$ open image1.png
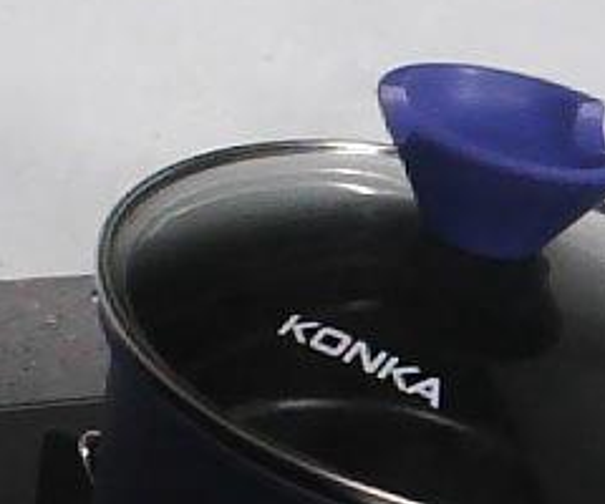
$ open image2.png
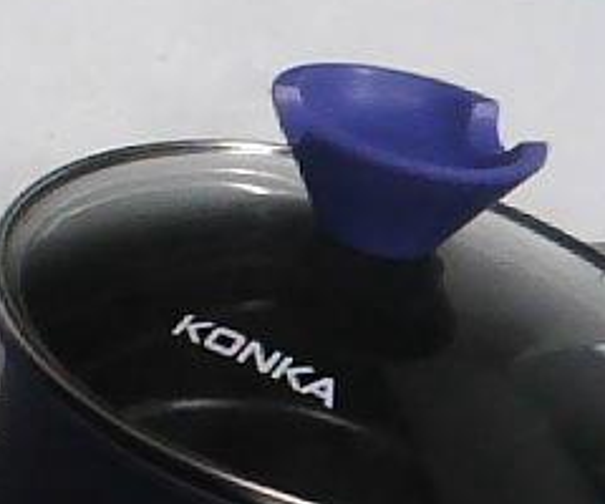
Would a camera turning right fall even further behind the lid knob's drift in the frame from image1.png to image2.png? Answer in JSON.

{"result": "yes"}

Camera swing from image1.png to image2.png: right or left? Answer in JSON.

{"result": "right"}

